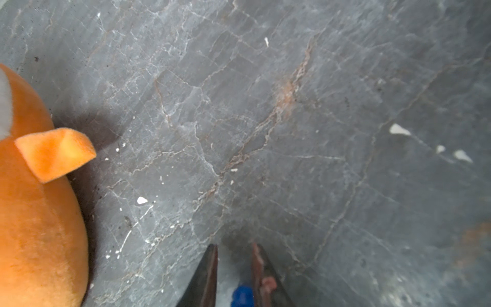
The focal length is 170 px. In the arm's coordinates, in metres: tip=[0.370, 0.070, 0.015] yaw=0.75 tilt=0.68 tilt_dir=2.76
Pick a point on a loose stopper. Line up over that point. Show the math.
Loose stopper: at (242, 296)
Going straight down, the gripper lands at: (240, 247)
Offset right in the image ≈ 0.002 m
Offset up in the image ≈ -0.021 m
Image right, in the arm's axes = (cos(yaw), sin(yaw)) = (cos(0.75), sin(0.75)) = (0.732, 0.682)
Image up, in the arm's axes = (-sin(yaw), cos(yaw)) = (-0.682, 0.732)
Move = offset right · image right + offset up · image up = 0.002 · (0.732, 0.682) + (-0.021) · (-0.682, 0.732) = (0.016, -0.014) m
Target = tip + move = (0.370, 0.070) + (0.016, -0.014) = (0.386, 0.056) m
Length of the move = √(0.016² + (-0.014)²) = 0.021 m
Lined up already (within 0.02 m)? 0.021 ≥ 0.02, so no
